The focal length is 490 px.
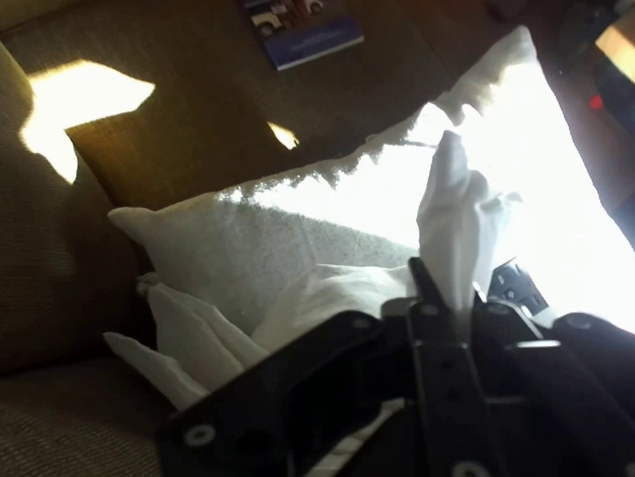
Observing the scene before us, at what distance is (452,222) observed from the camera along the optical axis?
15.0 cm

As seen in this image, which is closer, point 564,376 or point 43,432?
point 564,376

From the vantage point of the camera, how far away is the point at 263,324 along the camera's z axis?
0.36m

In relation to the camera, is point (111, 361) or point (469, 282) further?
point (111, 361)

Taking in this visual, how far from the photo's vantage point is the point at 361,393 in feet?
0.40

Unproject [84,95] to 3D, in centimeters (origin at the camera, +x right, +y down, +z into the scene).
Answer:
(-33.4, -20.5, 71.9)

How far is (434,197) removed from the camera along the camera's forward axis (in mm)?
158

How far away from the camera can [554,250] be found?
40.6 centimetres

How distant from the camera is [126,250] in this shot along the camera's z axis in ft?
1.89

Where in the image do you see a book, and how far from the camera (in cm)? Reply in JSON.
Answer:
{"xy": [314, 48], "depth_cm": 77.2}

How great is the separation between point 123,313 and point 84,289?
0.236ft

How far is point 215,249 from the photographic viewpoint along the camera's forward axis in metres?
0.39

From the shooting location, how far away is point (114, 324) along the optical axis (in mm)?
532

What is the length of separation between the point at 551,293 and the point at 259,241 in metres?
0.23

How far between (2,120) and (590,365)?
0.53 metres

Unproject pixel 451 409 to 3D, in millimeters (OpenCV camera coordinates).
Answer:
(23, 30, 83)

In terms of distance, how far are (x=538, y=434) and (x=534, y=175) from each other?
0.41 m
